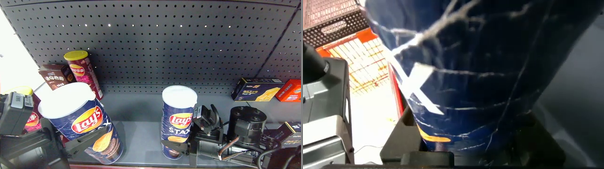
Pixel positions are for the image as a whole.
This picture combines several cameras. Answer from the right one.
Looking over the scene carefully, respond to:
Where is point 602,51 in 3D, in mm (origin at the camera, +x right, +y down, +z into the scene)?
(206, -43, 210)

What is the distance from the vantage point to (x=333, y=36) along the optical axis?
0.53 meters

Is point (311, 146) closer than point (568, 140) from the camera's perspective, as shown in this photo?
No

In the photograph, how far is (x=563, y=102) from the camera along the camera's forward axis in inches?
7.11

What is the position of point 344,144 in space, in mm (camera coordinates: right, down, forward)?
(-218, 125, 314)

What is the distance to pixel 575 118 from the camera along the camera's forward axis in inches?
6.62

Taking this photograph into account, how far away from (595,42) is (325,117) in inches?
19.96

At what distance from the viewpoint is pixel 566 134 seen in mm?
160

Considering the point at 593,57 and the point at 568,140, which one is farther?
the point at 593,57

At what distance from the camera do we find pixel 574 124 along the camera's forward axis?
0.540 ft

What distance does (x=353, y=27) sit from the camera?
0.53 meters

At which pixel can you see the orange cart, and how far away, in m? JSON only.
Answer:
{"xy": [354, 61], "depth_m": 0.630}

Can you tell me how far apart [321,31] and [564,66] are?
0.66 metres

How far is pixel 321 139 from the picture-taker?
295 mm

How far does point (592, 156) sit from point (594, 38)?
0.17 meters

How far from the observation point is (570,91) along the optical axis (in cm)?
18.7

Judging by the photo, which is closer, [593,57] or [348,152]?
[593,57]

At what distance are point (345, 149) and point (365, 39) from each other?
0.41 meters
